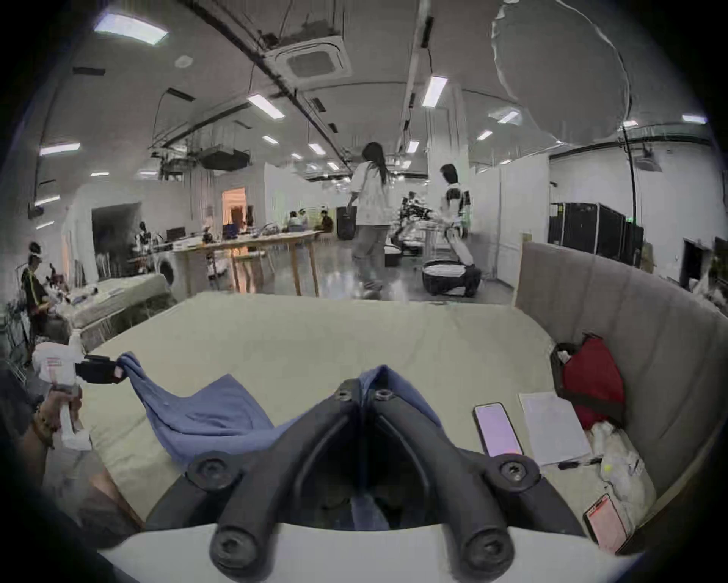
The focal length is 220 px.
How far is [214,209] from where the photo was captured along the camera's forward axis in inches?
248.64

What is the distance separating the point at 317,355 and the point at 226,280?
3644 millimetres

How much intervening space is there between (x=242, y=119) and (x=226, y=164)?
2.117 metres

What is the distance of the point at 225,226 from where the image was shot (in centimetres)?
231.2

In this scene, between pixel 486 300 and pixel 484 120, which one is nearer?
pixel 486 300

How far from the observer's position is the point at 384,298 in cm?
243.8

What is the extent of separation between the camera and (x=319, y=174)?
762.9 cm

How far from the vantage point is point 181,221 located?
5391 millimetres

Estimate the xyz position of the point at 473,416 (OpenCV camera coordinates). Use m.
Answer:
(0.245, 0.281, 0.391)

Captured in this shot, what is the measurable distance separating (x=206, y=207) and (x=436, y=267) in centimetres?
806.3

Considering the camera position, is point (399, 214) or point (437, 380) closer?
point (437, 380)

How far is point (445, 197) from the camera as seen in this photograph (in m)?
2.170

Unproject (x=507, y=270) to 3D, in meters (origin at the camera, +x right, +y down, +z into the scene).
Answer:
(2.046, -0.311, 2.628)

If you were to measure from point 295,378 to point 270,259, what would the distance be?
3.216 metres

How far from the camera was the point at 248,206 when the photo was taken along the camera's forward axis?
19.865 feet

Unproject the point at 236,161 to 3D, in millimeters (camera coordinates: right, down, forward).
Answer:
(-4195, -4273, 5374)

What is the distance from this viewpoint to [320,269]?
3.971 metres

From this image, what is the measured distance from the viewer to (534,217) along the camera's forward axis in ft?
6.373

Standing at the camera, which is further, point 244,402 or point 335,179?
point 335,179

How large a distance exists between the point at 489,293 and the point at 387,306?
207.9 centimetres

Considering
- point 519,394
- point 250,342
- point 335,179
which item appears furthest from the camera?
point 335,179

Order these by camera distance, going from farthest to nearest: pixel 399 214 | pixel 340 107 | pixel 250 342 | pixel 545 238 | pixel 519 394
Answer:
pixel 340 107, pixel 399 214, pixel 545 238, pixel 250 342, pixel 519 394

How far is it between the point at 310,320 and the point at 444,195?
212.2cm
